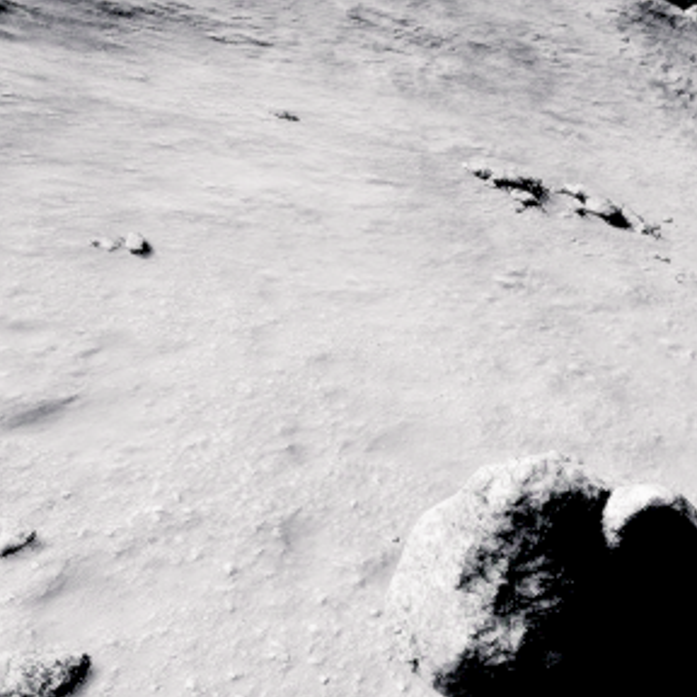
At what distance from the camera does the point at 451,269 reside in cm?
1705

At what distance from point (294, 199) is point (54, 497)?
10722 mm

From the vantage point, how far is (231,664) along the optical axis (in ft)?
25.0

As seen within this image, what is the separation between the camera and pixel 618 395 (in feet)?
44.3

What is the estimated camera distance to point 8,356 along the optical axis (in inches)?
424

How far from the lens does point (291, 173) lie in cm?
1981

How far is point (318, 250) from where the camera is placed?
53.0ft

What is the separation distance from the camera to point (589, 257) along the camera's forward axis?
20.6m

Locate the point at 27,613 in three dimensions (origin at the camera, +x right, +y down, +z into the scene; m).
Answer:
(-2.70, 2.25, 7.73)

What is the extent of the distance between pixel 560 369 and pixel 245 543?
7261mm

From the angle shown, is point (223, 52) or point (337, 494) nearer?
point (337, 494)

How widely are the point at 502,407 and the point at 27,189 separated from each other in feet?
30.4

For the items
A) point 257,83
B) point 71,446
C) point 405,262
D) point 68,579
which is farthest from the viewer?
point 257,83

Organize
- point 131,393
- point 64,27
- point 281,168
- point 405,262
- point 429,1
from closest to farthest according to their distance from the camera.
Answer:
point 131,393
point 405,262
point 281,168
point 64,27
point 429,1

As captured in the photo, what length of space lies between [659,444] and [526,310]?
465cm

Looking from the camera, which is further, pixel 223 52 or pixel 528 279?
pixel 223 52

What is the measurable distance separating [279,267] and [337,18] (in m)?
27.5

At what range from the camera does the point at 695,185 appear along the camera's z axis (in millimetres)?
36886

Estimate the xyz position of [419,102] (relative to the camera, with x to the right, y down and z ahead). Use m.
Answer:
(3.06, -10.42, 31.72)

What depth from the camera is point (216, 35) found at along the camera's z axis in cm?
2889

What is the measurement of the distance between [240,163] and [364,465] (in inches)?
440

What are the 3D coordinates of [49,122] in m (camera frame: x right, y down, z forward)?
(-6.24, -4.96, 17.64)

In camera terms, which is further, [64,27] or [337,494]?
[64,27]
